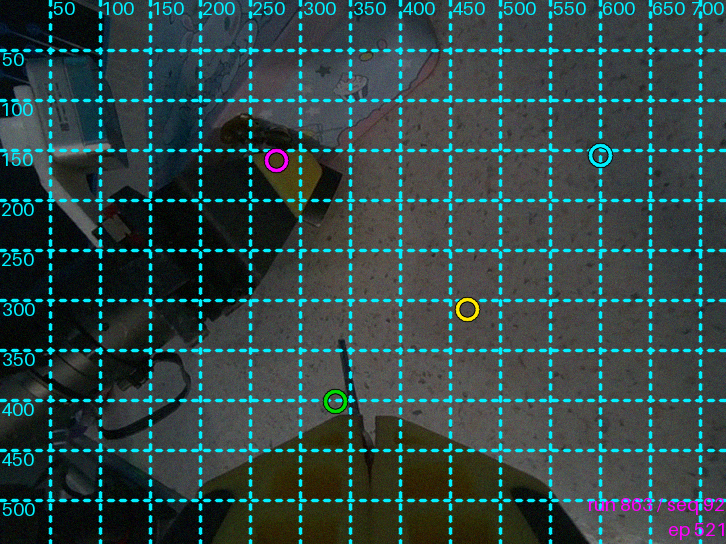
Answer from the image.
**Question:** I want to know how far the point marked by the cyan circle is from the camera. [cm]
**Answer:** 15.5 centimetres.

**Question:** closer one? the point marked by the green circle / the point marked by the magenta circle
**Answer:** The point marked by the magenta circle.

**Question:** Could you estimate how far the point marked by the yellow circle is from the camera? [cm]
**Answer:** 18.8 centimetres.

